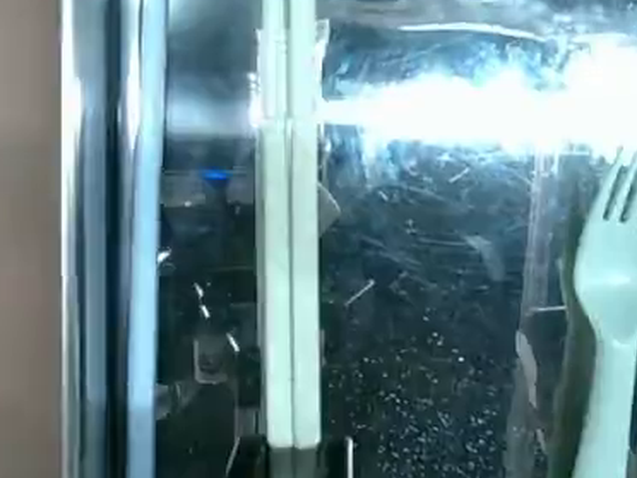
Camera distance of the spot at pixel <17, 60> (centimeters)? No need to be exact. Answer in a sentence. Along the camera's viewing axis, the spot at pixel <17, 60> is 17 cm out.
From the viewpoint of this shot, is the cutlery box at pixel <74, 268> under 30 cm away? yes
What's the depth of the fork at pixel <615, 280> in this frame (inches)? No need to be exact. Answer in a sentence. From the viewpoint of this photo, the fork at pixel <615, 280> is 7 in away.
